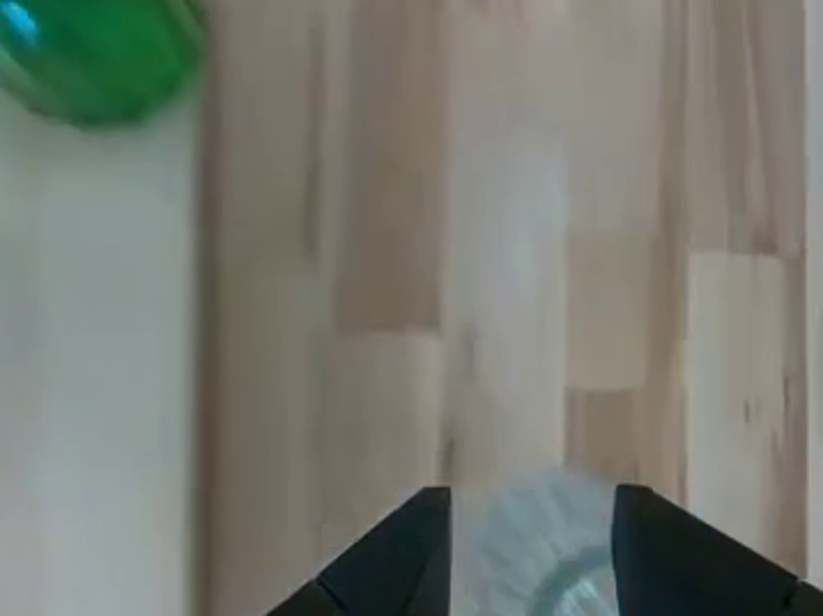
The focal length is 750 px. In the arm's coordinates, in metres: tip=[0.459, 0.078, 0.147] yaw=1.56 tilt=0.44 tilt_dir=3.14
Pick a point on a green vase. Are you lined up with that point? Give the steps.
Green vase: at (83, 37)
Spot straight below the gripper: (506, 490)
Error right in the image ≈ -0.107 m
Error up in the image ≈ 0.114 m
Image right, in the arm's axes = (cos(yaw), sin(yaw)) = (cos(1.56), sin(1.56)) = (0.011, 1.000)
Image up, in the arm's axes = (-sin(yaw), cos(yaw)) = (-1.000, 0.011)
Move = error right × image right + error up × image up = -0.107 × (0.011, 1.000) + 0.114 × (-1.000, 0.011) = (-0.115, -0.106) m
New position = tip + move = (0.459, 0.078) + (-0.115, -0.106) = (0.344, -0.028) m
Length of the move = √((-0.115)² + (-0.106)²) = 0.156 m
Lined up (within 0.02 m)? 0.156 ≥ 0.02, so no
